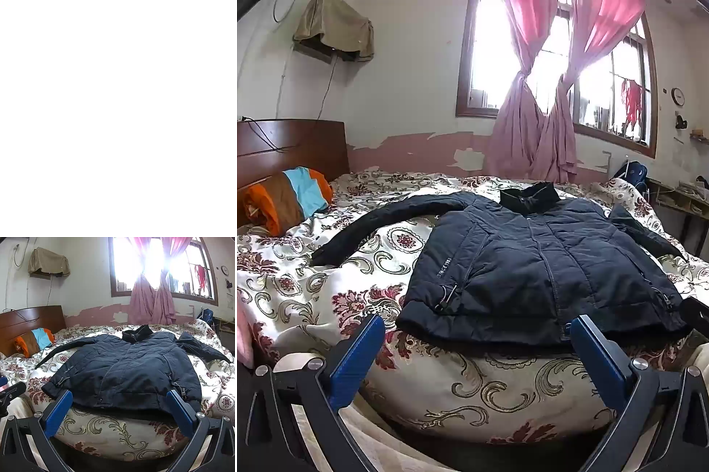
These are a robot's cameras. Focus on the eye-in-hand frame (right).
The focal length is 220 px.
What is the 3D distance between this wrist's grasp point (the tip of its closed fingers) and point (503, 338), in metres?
0.152

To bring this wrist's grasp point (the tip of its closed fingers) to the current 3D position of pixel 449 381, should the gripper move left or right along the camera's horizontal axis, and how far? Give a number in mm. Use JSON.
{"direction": "left", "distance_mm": 32}

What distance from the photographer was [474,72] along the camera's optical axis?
1.371 meters

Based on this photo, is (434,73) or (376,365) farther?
(434,73)

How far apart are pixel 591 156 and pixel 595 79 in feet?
2.381

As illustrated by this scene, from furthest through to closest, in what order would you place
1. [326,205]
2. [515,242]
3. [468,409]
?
1. [326,205]
2. [515,242]
3. [468,409]

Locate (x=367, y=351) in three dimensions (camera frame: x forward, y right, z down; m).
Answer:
(0.084, -0.048, 0.051)

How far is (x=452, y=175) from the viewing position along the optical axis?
1.630 metres

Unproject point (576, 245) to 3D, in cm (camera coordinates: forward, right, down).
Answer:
(42.7, 21.1, 1.7)

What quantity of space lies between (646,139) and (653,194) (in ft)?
2.260

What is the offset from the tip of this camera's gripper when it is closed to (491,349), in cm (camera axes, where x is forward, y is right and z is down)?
(13.4, 2.2, 10.1)

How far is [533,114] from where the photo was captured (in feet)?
4.613

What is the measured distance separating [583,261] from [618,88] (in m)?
2.027

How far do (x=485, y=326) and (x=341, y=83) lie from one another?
1.937 metres

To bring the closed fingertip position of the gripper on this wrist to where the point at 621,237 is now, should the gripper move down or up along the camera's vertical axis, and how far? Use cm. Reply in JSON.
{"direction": "up", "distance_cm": 4.7}

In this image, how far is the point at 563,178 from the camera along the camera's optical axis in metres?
1.548

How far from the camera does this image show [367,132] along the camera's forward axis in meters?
1.484

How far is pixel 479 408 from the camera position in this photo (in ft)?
0.727

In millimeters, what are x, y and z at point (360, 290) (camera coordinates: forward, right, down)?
(317, -180, 84)

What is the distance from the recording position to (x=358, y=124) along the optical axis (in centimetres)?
144.7

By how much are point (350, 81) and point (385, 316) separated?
1.906 metres

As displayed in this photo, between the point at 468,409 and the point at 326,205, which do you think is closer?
the point at 468,409

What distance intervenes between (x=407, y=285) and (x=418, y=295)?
67mm

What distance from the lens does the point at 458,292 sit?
31.2cm

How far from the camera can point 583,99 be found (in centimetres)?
141.5

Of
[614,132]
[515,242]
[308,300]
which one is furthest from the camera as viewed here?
[614,132]

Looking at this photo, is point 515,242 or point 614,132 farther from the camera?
point 614,132
